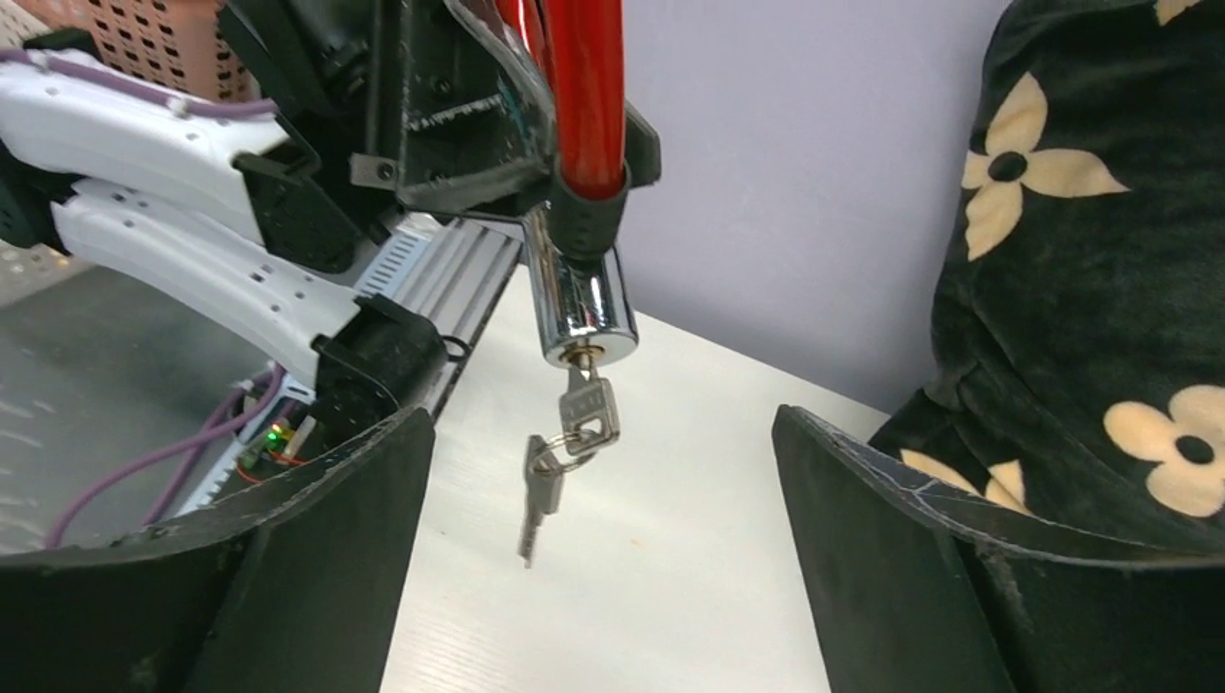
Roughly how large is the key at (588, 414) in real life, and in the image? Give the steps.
True span ≈ 2.1 cm
Endpoints: (580, 365), (594, 450)
Apparent span = √((594 − 580)² + (450 − 365)²) = 86 px
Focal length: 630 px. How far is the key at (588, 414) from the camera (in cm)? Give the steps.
Distance = focal length × true span / apparent span = 630 × 2.1 / 86 = 15.4 cm
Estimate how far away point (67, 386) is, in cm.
47.9
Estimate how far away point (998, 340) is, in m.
0.530
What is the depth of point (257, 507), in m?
0.086
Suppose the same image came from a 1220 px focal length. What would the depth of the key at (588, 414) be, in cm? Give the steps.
Distance = focal length × true span / apparent span = 1220 × 2.1 / 86 = 29.8 cm
